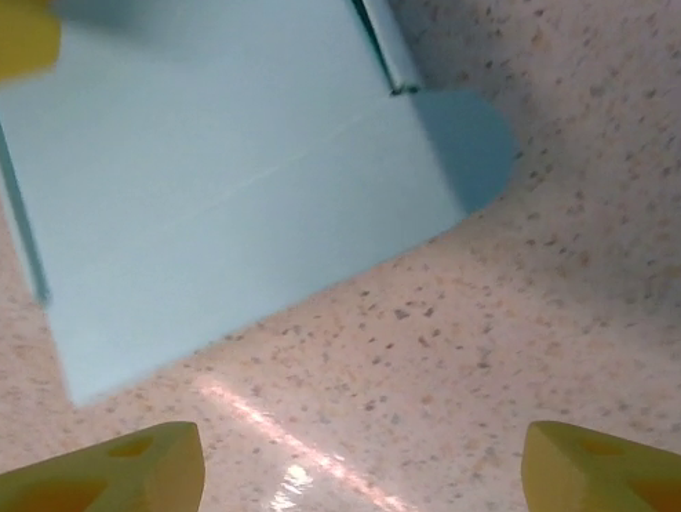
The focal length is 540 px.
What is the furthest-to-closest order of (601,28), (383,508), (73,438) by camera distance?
(73,438)
(383,508)
(601,28)

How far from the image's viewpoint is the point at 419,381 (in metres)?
0.18

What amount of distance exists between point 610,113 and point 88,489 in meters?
0.17

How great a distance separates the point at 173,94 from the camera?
175mm

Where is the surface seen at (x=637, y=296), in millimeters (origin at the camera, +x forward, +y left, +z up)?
(159, -89, -12)

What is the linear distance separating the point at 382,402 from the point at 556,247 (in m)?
0.08

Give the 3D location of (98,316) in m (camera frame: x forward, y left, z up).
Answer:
(0.184, 0.082, -0.020)

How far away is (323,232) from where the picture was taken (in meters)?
0.15

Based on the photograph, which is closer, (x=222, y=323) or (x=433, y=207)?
(x=433, y=207)

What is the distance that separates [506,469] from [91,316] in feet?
0.48

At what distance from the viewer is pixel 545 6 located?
17.1 centimetres

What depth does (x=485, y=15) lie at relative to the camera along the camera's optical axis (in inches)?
7.00

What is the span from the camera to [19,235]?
0.20 m

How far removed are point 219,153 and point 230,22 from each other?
1.63 inches

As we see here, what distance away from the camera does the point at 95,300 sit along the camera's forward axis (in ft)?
0.60

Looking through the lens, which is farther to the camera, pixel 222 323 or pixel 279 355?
pixel 279 355

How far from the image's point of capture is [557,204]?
6.61 inches

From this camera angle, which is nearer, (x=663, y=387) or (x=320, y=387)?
(x=663, y=387)

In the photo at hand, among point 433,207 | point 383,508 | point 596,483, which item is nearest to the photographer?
point 596,483

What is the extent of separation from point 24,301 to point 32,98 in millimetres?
104

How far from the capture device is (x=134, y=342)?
6.99 inches

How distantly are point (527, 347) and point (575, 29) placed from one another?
4.01 inches

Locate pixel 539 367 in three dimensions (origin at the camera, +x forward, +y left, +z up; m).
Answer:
(0.169, -0.063, -0.035)
